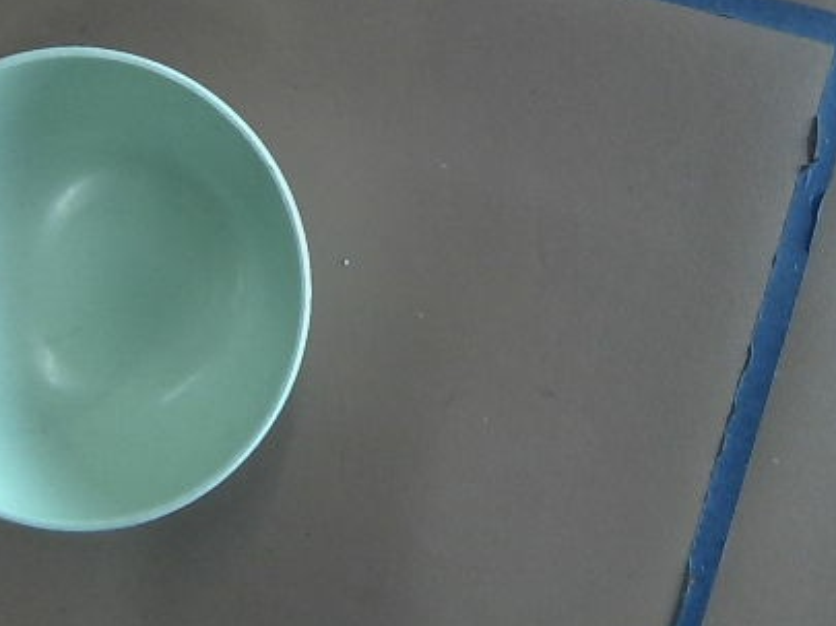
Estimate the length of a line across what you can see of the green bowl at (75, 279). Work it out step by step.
Real size: about 13.4 cm
Edges: (75, 48), (75, 527)
Apparent size = 527 - 48 = 479 px
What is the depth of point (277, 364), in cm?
27.3
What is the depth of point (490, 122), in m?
0.311
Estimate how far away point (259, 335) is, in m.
0.291
